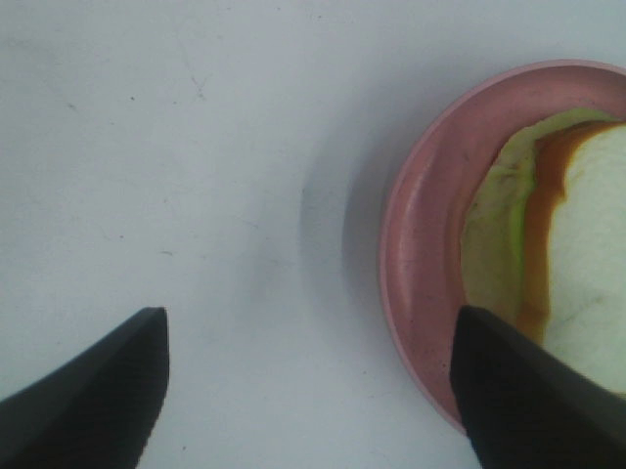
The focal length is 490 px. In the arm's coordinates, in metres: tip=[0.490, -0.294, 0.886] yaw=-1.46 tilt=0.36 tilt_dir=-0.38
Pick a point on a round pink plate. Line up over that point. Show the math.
Round pink plate: at (442, 173)
Where the gripper would land: (260, 263)
Offset right in the picture ≈ 0.098 m
Offset up in the picture ≈ 0.048 m
Picture right, in the arm's axes = (cos(yaw), sin(yaw)) = (cos(-1.46), sin(-1.46)) = (0.111, -0.994)
Picture up, in the arm's axes = (-sin(yaw), cos(yaw)) = (0.994, 0.111)
Move = offset right × picture right + offset up × picture up = 0.098 × (0.111, -0.994) + 0.048 × (0.994, 0.111) = (0.059, -0.092) m
Target = tip + move = (0.490, -0.294) + (0.059, -0.092) = (0.549, -0.386) m
Length of the move = √(0.059² + (-0.092)²) = 0.109 m
Lined up before the move (within 0.02 m)? 0.109 ≥ 0.02, so no
